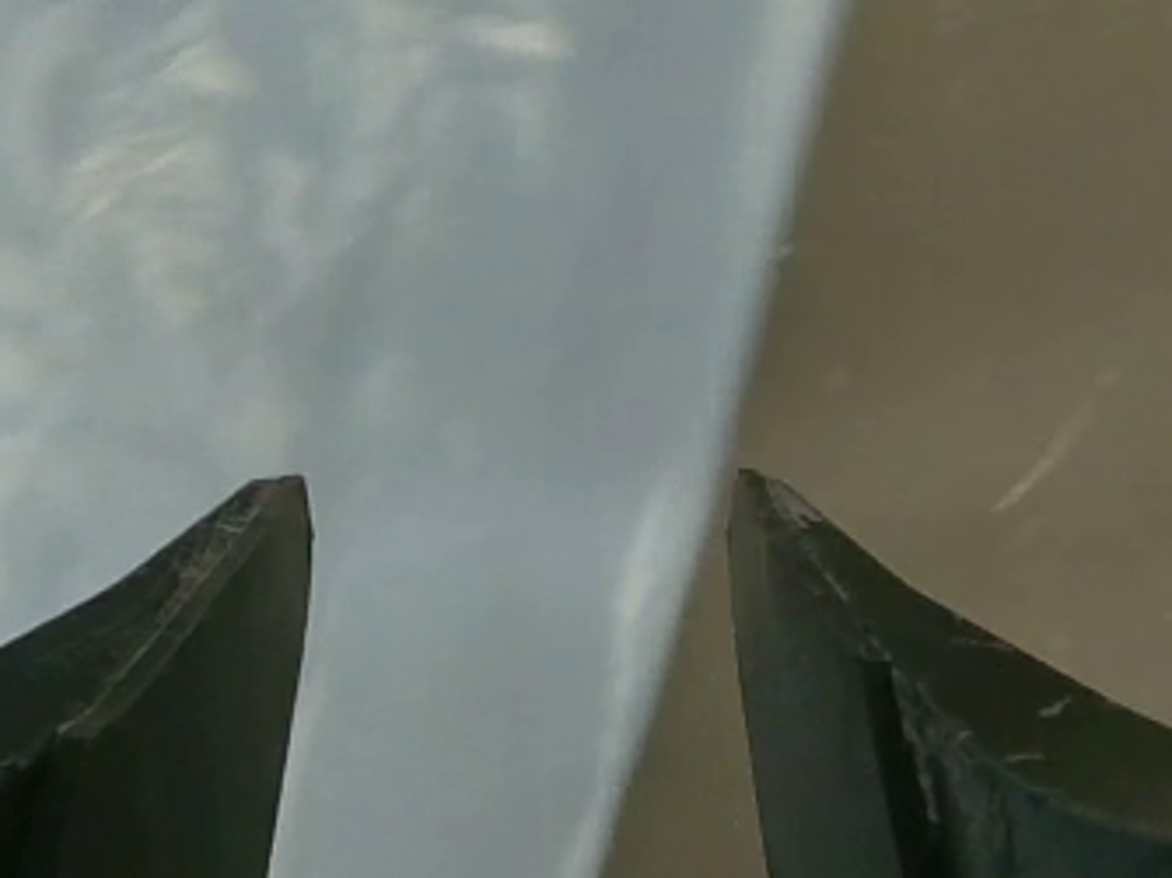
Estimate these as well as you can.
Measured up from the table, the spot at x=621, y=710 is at 0 millimetres.
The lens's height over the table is 211 millimetres.
